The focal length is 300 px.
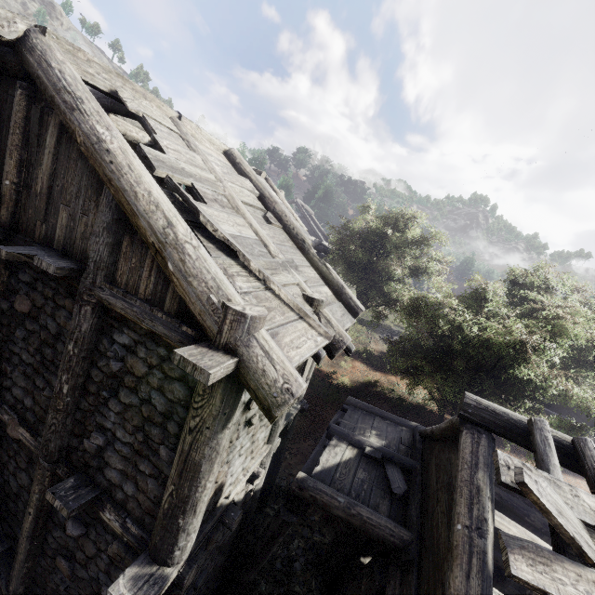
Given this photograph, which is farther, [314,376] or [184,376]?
[314,376]

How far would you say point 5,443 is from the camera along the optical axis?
5.23 m

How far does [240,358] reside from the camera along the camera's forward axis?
3.29m

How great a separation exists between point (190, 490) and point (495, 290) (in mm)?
11662

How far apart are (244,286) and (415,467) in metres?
6.48

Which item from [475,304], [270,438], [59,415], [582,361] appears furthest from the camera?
[582,361]

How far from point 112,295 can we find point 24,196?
2.64m

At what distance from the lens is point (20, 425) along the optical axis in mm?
4930

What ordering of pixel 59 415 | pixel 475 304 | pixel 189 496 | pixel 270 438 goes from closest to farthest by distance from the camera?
1. pixel 189 496
2. pixel 59 415
3. pixel 270 438
4. pixel 475 304

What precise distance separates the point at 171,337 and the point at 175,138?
15.3ft

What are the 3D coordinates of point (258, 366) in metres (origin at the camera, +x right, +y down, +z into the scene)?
(-0.42, 0.76, 3.25)

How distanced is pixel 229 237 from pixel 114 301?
1.82 metres

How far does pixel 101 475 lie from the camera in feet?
14.2

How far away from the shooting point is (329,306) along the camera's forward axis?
655 centimetres

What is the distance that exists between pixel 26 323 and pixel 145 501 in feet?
11.6

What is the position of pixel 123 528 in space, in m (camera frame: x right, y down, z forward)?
(-2.39, 3.17, 4.08)

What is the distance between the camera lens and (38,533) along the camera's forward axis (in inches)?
188

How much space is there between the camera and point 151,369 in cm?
397

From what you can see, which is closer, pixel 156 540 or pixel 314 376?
pixel 156 540

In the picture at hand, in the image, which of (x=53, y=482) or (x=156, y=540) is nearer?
(x=156, y=540)

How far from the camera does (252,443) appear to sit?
17.4 ft

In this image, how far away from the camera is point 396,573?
201 inches

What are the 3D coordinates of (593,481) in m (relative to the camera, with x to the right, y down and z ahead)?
(3.62, 2.24, 3.64)
